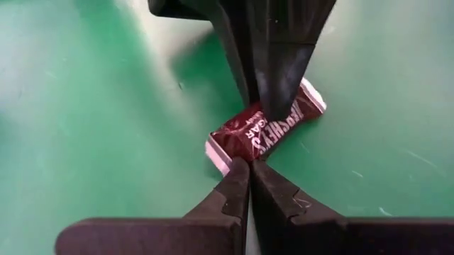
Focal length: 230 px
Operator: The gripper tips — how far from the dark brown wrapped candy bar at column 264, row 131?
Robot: 0.020 m
